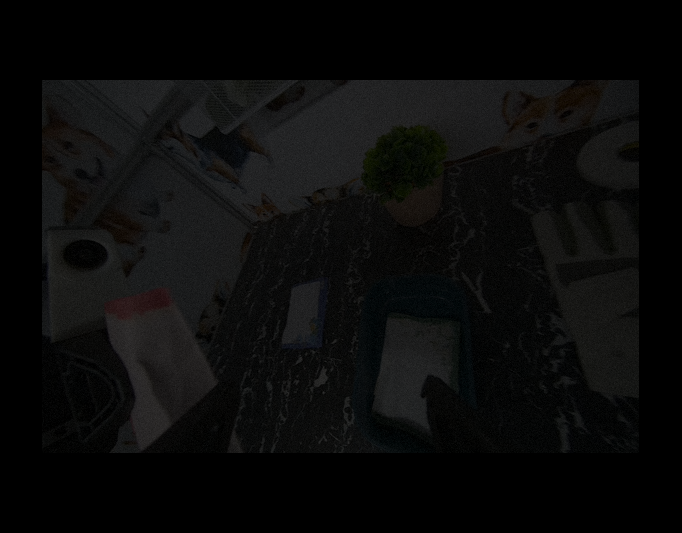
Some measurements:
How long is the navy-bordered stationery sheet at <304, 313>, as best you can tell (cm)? Approx. 16.4 cm
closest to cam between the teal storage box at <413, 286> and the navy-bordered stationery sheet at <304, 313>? The teal storage box
